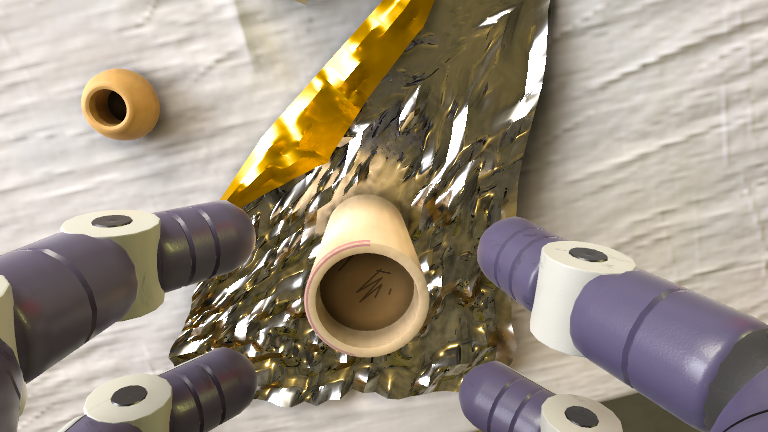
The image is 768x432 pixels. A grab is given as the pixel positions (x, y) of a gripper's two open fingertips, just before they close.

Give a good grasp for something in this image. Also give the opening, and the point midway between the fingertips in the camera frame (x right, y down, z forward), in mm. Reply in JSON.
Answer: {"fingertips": [[109, 45], [144, 156]], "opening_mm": 56, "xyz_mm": [-130, -57, 268]}

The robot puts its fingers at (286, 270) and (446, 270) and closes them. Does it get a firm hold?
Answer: Yes

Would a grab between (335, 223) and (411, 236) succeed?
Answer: No

